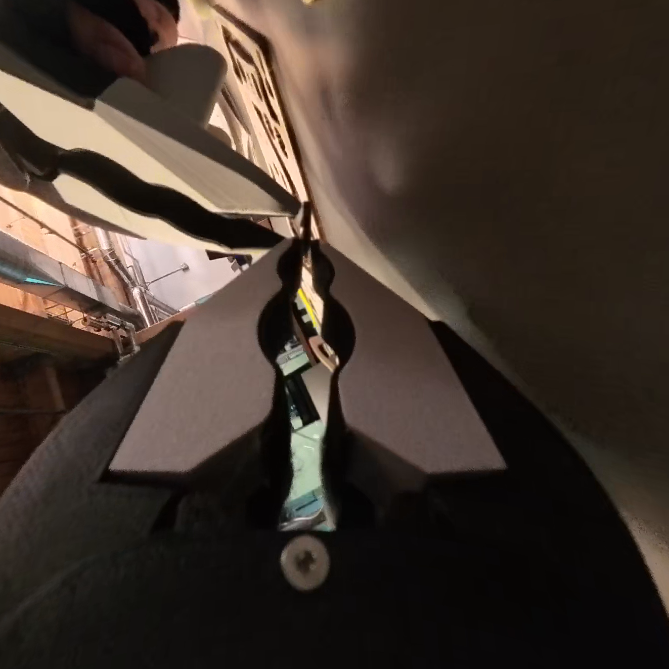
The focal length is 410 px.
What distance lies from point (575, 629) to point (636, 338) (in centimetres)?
3.3

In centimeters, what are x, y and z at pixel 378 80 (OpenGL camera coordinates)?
(0.8, 4.9, -7.2)

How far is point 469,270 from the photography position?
0.078 meters

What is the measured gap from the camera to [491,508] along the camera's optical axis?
0.065m

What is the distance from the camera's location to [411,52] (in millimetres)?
58

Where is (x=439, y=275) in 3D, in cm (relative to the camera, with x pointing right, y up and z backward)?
(2.4, 1.4, -9.2)

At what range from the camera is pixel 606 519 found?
65 millimetres

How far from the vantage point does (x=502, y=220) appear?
60 mm

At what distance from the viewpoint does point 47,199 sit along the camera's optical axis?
0.170 meters

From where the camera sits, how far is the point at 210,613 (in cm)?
5.0

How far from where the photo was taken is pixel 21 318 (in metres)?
3.523

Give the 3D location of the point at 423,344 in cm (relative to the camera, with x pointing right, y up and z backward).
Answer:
(1.9, -0.1, -9.2)

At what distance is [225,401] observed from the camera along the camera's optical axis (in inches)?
3.03

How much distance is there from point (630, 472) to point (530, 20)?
0.061m
